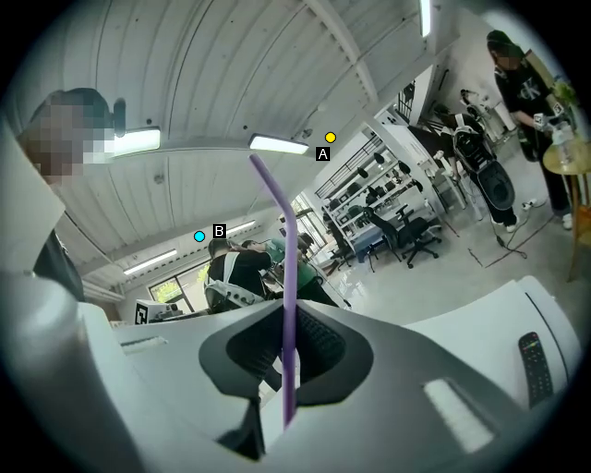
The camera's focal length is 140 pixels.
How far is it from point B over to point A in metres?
4.22
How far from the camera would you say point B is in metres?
3.40
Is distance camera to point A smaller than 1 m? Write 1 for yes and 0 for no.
0
